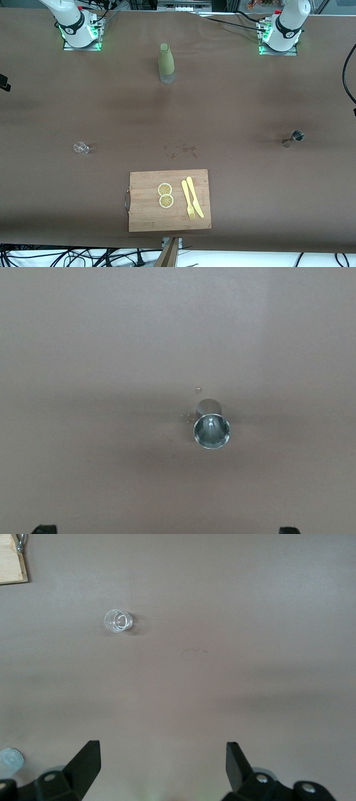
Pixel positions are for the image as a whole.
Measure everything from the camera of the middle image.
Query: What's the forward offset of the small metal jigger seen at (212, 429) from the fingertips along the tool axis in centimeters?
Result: 32.4 cm
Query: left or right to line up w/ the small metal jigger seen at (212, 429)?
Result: right
